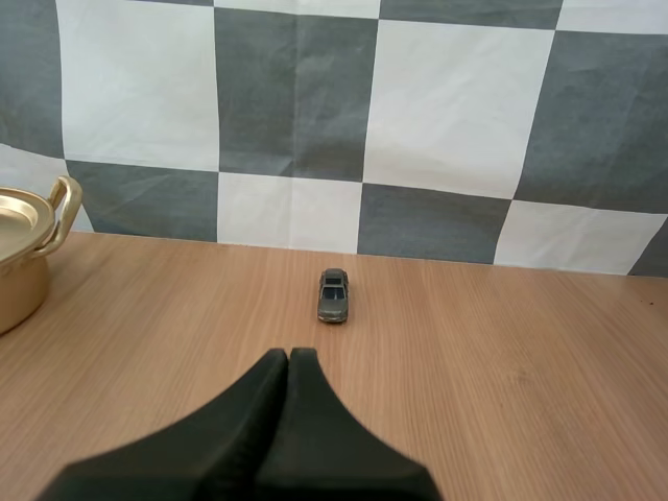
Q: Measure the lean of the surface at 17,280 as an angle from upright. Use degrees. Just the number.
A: 9
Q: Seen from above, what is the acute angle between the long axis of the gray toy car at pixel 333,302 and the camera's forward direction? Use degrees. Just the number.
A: 2
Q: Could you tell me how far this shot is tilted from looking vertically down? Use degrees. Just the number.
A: 60
